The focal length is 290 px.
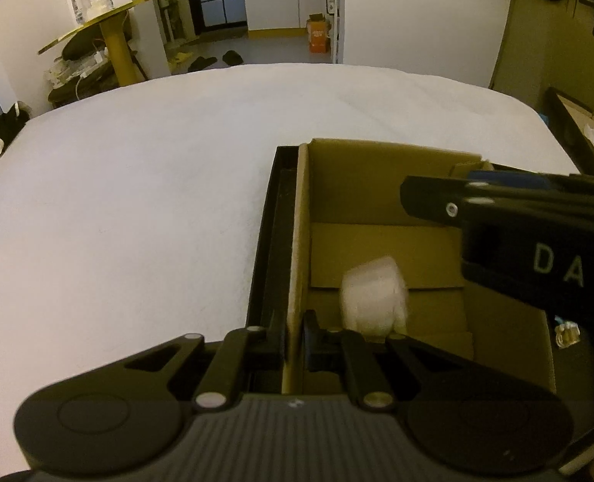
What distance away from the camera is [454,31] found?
96.5 centimetres

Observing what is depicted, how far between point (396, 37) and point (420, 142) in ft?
3.87

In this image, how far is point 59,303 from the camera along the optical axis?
220mm

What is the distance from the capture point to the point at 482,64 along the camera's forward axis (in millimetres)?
1072

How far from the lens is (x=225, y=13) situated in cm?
213.0

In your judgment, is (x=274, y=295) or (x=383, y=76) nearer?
(x=274, y=295)

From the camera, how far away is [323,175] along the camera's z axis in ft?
0.69

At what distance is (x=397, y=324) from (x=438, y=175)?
116mm

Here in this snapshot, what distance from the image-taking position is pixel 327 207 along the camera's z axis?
0.765 ft

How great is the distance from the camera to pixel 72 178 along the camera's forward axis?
1.126 feet

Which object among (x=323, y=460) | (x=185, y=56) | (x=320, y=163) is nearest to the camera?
(x=323, y=460)

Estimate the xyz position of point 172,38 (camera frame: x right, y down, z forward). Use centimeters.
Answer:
(-123.5, -203.5, 211.6)

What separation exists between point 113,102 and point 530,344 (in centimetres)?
78.4

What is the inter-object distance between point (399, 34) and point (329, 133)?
3.970 ft

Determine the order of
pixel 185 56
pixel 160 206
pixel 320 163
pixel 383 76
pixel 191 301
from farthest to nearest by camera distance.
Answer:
pixel 185 56 → pixel 383 76 → pixel 160 206 → pixel 191 301 → pixel 320 163

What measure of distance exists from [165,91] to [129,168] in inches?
10.17

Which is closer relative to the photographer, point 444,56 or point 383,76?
point 383,76

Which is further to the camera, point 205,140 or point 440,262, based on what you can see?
point 205,140

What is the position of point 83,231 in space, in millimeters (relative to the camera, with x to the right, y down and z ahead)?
(-260, -13, 276)

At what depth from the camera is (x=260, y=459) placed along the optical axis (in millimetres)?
40

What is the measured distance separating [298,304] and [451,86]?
0.60 m

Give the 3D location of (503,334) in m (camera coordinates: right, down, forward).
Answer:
(0.140, 0.062, 0.148)

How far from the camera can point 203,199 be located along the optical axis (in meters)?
0.29
